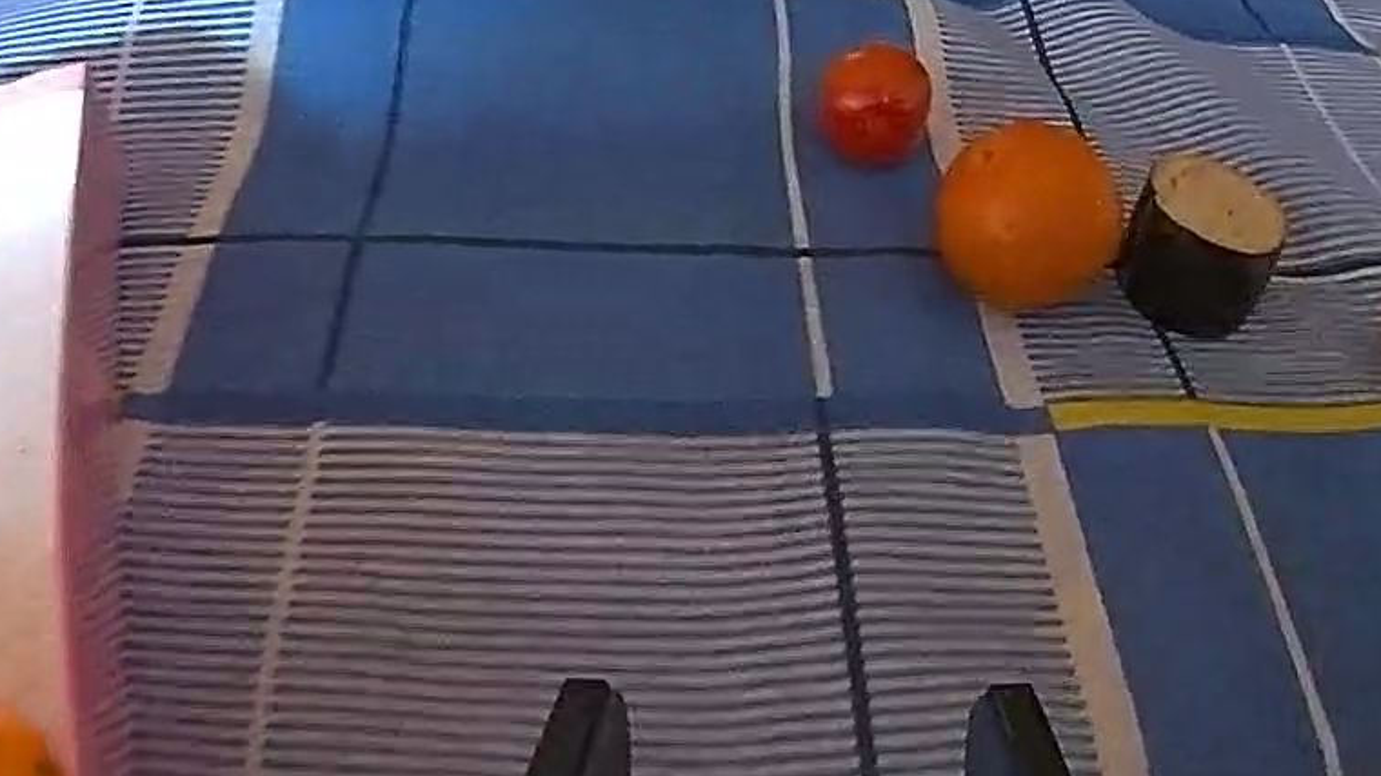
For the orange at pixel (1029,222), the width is 3.8 centimetres.
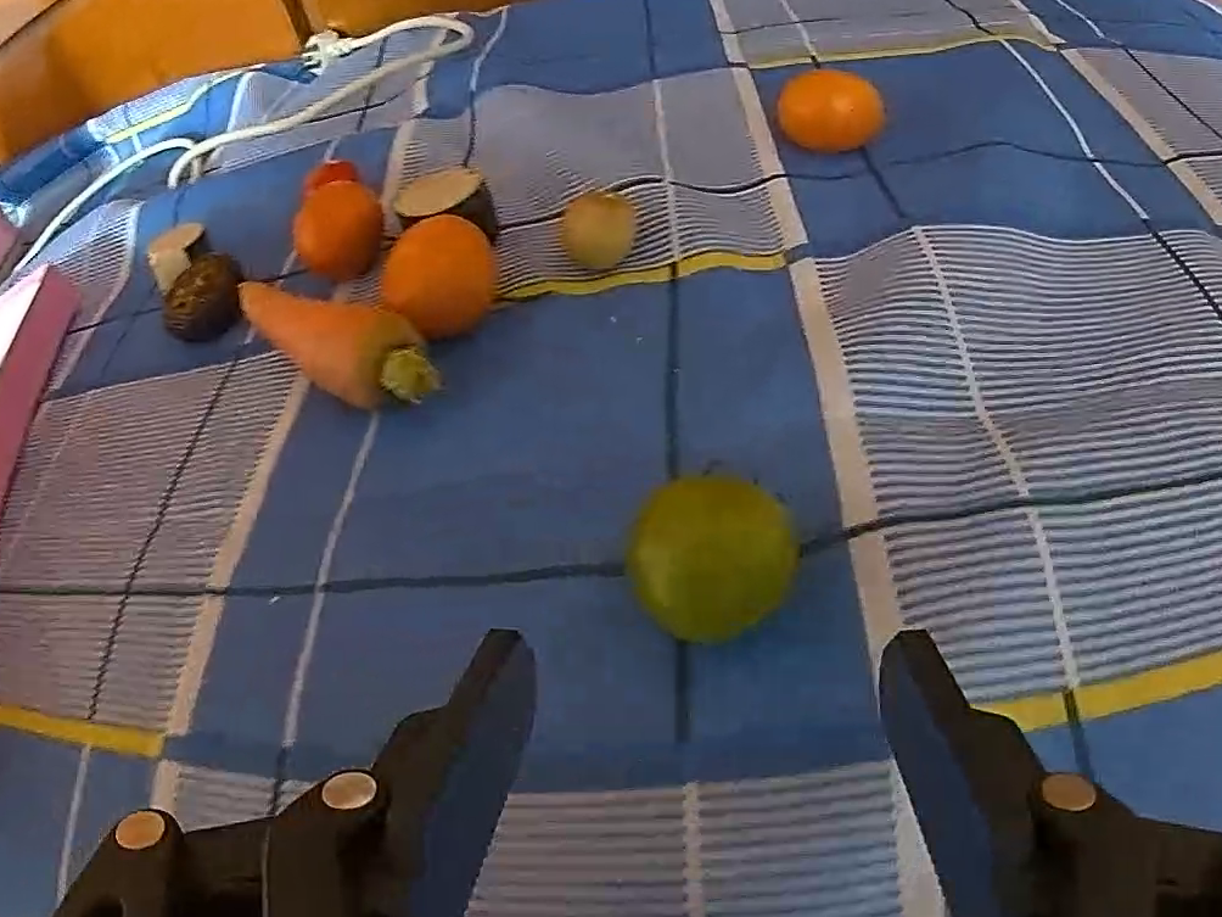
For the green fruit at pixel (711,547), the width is 3.3 centimetres.
